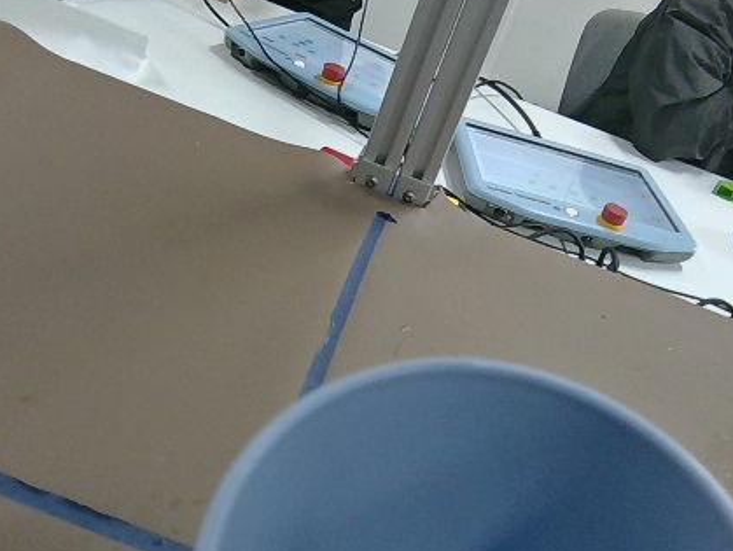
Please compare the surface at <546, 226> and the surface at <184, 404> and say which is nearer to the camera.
The surface at <184, 404>.
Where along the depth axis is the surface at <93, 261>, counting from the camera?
47.8 centimeters.
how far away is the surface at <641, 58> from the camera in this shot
129.5 centimeters.
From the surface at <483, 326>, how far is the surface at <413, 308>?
5.1 centimeters.
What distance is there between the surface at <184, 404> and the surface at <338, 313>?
13.2 centimeters.
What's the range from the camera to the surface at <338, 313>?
51.2 centimeters.
